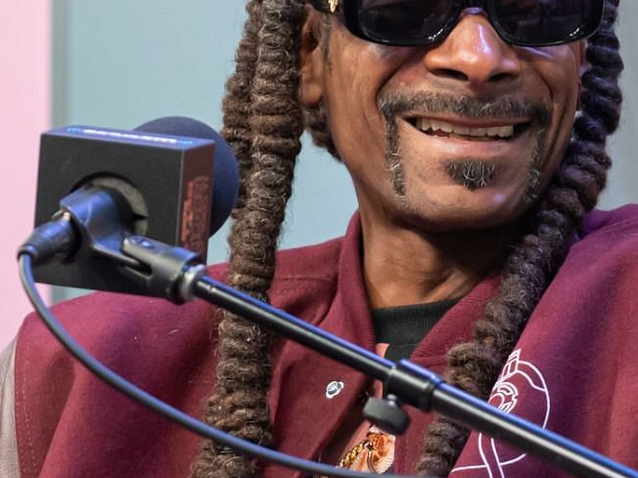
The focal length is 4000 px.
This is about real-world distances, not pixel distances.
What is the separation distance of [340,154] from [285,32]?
136mm

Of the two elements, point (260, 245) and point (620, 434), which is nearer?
point (620, 434)

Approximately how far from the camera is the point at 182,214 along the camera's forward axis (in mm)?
2516

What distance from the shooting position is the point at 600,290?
136 inches

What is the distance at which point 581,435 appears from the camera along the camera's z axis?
130 inches

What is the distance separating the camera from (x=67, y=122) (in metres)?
5.66

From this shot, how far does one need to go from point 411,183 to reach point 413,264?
159 millimetres

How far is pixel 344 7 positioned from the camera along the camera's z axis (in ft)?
12.1

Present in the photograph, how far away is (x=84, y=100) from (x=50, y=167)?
303 cm

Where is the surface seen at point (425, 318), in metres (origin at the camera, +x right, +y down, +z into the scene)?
(0.10, 0.08, 3.78)

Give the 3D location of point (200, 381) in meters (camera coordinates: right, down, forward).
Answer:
(-0.11, 0.14, 3.81)

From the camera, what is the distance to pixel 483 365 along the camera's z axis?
3.46 metres

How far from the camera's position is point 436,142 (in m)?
3.70

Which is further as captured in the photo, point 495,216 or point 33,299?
point 495,216

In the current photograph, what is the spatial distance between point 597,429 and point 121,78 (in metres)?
2.37

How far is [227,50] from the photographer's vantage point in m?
5.59

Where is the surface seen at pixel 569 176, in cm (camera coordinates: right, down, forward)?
(24, -6, 375)

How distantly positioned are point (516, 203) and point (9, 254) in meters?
2.28

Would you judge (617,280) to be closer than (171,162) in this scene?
No

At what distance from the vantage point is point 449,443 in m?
3.42

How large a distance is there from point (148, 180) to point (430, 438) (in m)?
0.95

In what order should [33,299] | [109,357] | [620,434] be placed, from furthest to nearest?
[109,357], [620,434], [33,299]

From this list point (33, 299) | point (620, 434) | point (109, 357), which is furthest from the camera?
point (109, 357)
